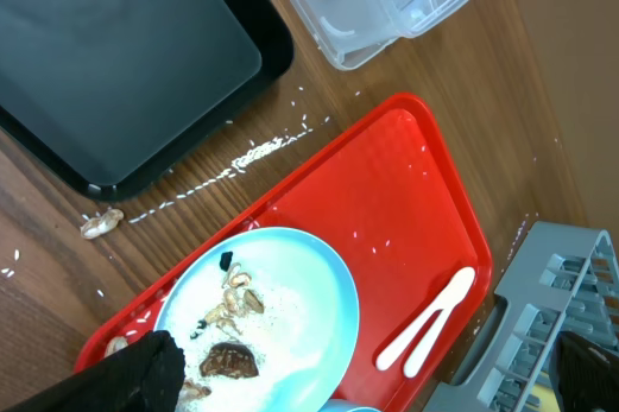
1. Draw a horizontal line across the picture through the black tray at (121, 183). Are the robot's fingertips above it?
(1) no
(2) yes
1
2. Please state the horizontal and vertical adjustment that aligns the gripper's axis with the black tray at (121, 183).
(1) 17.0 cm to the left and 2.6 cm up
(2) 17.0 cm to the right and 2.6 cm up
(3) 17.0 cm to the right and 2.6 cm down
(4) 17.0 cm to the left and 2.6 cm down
4
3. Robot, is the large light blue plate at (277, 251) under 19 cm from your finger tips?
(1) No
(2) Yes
1
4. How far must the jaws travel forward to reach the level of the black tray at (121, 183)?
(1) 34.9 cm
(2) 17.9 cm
2
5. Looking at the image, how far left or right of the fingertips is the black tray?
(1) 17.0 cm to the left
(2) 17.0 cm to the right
1
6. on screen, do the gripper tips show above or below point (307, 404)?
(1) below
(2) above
2
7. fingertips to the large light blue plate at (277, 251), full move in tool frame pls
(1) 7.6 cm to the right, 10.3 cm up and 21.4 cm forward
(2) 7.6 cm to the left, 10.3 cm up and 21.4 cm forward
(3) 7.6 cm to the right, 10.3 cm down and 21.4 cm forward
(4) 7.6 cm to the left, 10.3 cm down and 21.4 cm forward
4
